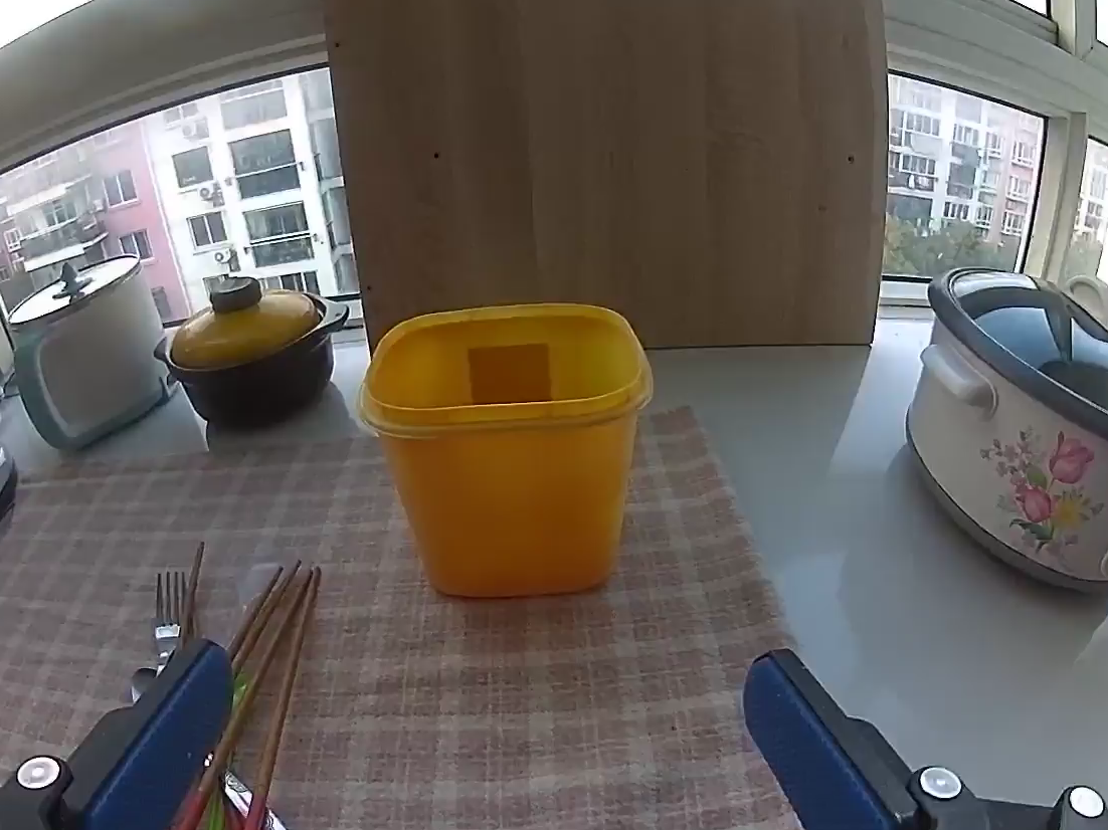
Please estimate the real-world length of the utensil bin, taking its longest visible dimension. (in centimetres) Digits only.
17.1

Compared to 7 cm, is the utensil bin wider?
yep

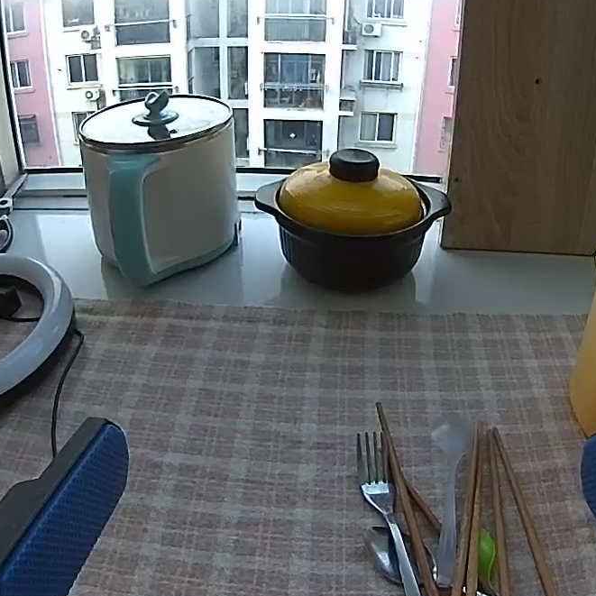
Please estimate the real-world length of the yellow lid at (343, 195), taking its longest visible dimension. (in centimetres) Digits only.
13.9

